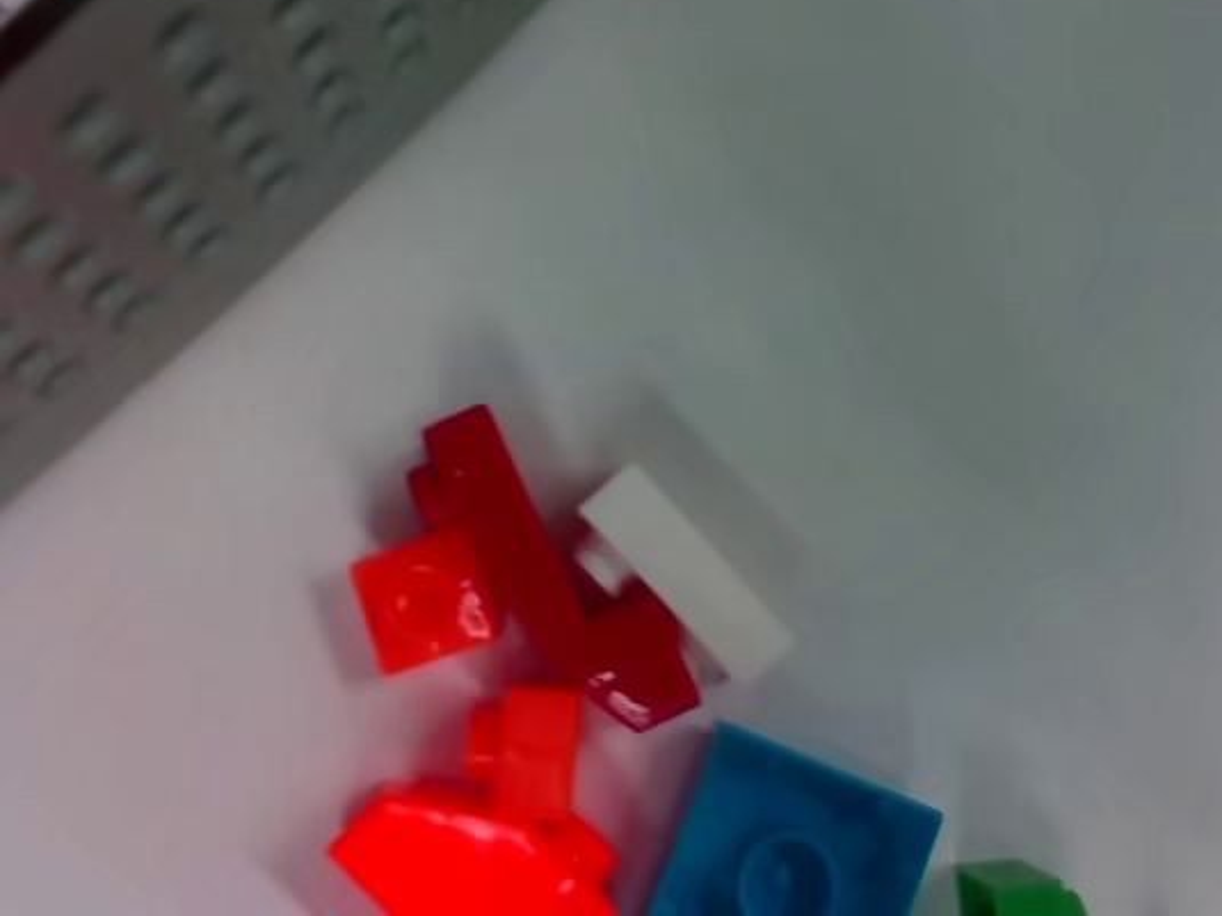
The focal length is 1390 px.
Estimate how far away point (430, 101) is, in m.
0.18
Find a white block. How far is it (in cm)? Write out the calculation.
Location: (631, 515)
Endpoints: (607, 486), (770, 665)
Size in pixels = √((770 − 607)² + (665 − 486)²) = 242 px
Physical size ≈ 3.1 cm
Depth = focal length × physical size / size in pixels = 1390 × 3.1 / 242 = 17.8 cm
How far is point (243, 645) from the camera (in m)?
0.18
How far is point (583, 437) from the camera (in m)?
0.19
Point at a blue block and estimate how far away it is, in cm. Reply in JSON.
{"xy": [789, 834], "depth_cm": 18.2}
